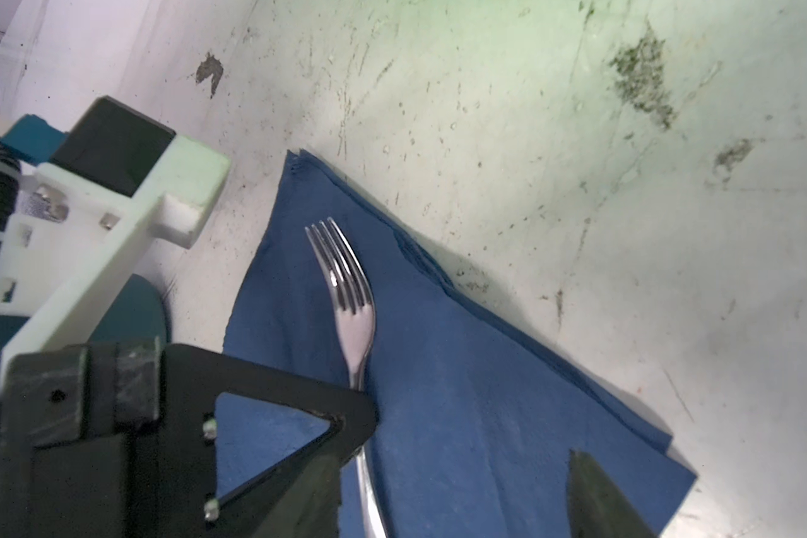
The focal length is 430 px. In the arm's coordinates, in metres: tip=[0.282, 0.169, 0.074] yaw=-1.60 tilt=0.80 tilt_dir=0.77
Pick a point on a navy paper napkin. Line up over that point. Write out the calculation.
Navy paper napkin: pixel (489, 409)
Going straight down, the gripper lands at: (537, 408)
Offset right in the picture: about -0.017 m
Offset up in the picture: about -0.003 m
Picture right, in the arm's axes = (cos(yaw), sin(yaw)) = (cos(-1.60), sin(-1.60)) = (-0.029, -1.000)
Picture up, in the arm's axes = (-sin(yaw), cos(yaw)) = (1.000, -0.029)
Move = offset right * picture right + offset up * picture up = -0.017 * (-0.029, -1.000) + (-0.003) * (1.000, -0.029) = (-0.003, 0.017) m
Goal = tip + move = (0.282, 0.169) + (-0.003, 0.017) = (0.279, 0.186) m
Length of the move = sqrt((-0.003)^2 + 0.017^2) = 0.017 m
Already lined up (within 0.02 m)? 0.017 < 0.02, so yes
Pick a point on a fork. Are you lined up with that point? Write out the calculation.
Fork: pixel (346, 280)
Going straight down, the gripper lands at: (537, 408)
Offset right in the picture: about -0.089 m
Offset up in the picture: about 0.036 m
Picture right, in the arm's axes = (cos(yaw), sin(yaw)) = (cos(-1.60), sin(-1.60)) = (-0.029, -1.000)
Picture up, in the arm's axes = (-sin(yaw), cos(yaw)) = (1.000, -0.029)
Move = offset right * picture right + offset up * picture up = -0.089 * (-0.029, -1.000) + 0.036 * (1.000, -0.029) = (0.039, 0.088) m
Goal = tip + move = (0.282, 0.169) + (0.039, 0.088) = (0.321, 0.257) m
Length of the move = sqrt(0.039^2 + 0.088^2) = 0.096 m
Lined up (within 0.02 m)? 0.096 >= 0.02, so no
